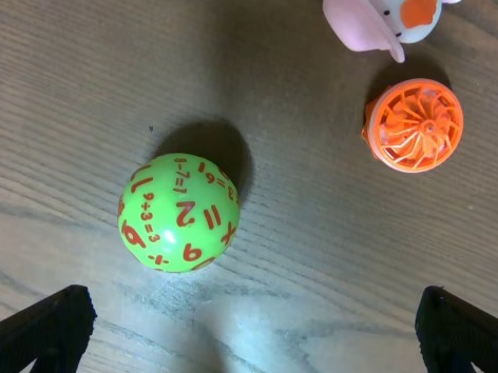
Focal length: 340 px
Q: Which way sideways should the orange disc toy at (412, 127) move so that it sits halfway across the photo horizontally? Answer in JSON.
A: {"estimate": "left"}
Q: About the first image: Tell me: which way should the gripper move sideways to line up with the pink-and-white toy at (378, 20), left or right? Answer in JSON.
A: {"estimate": "right"}
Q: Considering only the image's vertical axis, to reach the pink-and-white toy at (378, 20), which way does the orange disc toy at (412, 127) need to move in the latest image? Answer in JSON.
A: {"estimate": "up"}
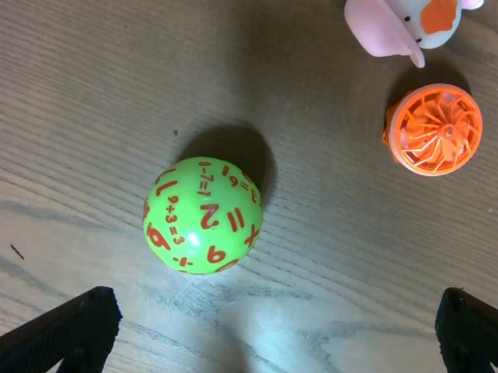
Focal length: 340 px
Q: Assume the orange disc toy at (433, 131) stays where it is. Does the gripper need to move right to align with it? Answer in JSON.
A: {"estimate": true}
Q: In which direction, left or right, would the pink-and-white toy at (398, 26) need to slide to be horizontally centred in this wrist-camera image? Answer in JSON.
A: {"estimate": "left"}
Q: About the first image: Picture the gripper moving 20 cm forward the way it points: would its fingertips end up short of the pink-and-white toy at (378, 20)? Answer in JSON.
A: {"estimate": false}
